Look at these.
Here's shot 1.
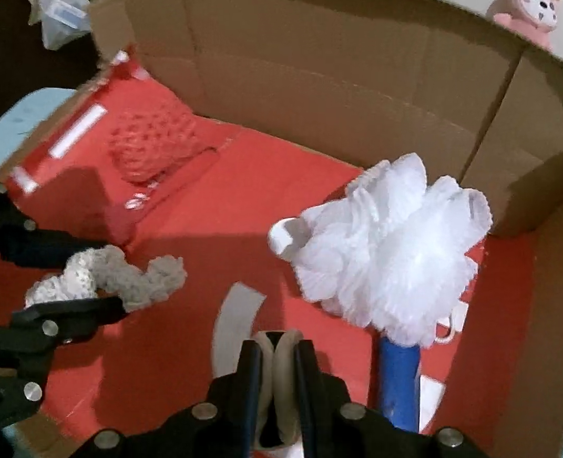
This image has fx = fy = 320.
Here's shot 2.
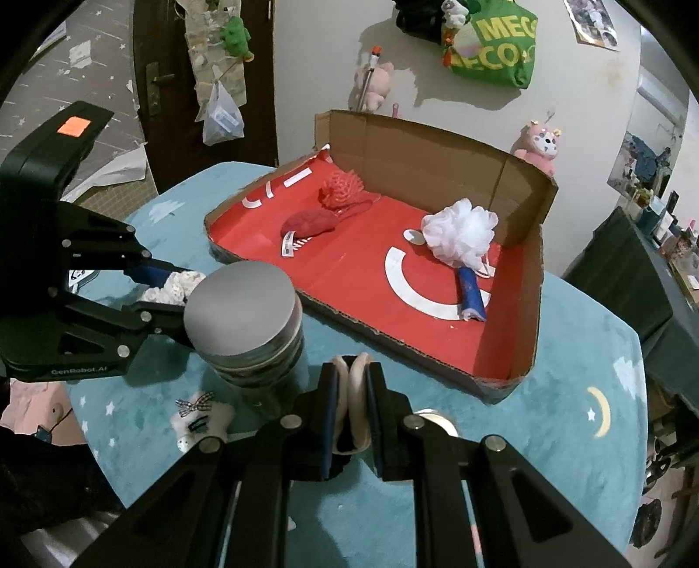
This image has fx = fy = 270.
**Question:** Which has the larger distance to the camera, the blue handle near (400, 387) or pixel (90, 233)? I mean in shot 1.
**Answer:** pixel (90, 233)

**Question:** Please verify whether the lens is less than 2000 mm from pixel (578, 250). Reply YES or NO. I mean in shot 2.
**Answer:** YES

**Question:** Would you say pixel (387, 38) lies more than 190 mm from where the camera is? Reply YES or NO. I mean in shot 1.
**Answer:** NO

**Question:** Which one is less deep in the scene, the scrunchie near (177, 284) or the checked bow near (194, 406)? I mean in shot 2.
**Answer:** the scrunchie

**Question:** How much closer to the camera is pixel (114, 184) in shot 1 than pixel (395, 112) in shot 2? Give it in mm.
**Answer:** 690 mm

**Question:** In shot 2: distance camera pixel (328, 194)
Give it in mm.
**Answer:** 366 mm

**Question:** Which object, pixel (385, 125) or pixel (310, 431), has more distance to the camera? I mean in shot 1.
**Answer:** pixel (385, 125)

